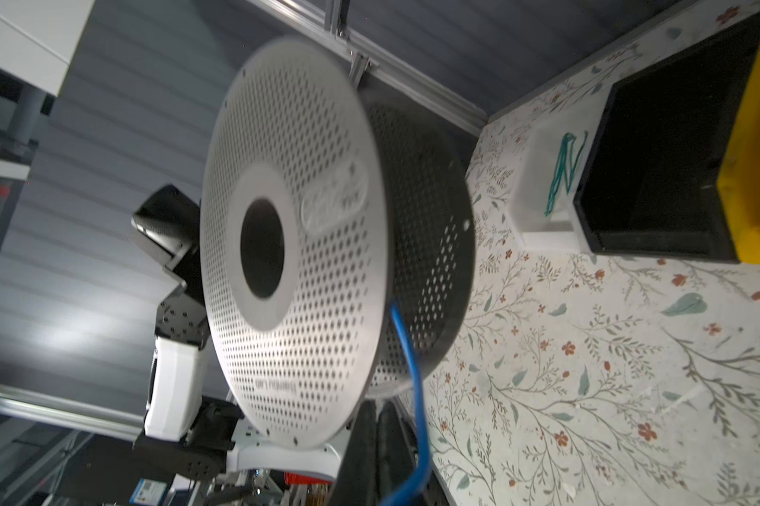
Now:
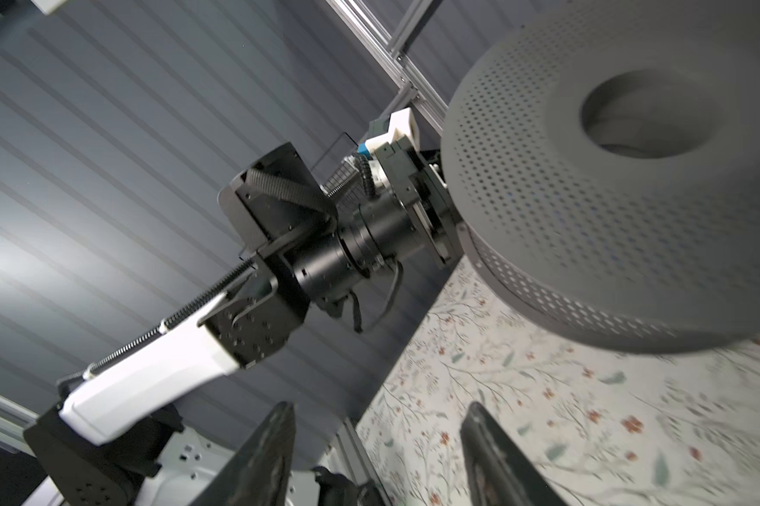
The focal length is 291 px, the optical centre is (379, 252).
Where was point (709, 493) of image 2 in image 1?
[612, 395]
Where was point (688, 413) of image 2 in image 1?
[605, 333]
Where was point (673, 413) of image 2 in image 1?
[596, 335]
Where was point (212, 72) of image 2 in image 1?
[181, 121]
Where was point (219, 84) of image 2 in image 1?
[190, 130]
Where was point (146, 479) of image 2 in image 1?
[228, 452]
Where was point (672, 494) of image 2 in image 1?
[590, 399]
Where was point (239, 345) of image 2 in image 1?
moved
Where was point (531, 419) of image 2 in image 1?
[503, 354]
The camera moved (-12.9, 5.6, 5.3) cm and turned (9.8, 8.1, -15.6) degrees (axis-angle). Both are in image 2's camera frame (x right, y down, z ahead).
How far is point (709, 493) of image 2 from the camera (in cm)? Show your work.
Same point in image 1: (612, 395)
Lens distortion: small, but non-square pixels can throw off triangulation
Estimated depth: about 24.3 cm
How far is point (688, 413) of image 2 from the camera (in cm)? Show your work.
Same point in image 1: (605, 333)
Lens distortion: small, but non-square pixels can throw off triangulation
Estimated depth: about 28.1 cm
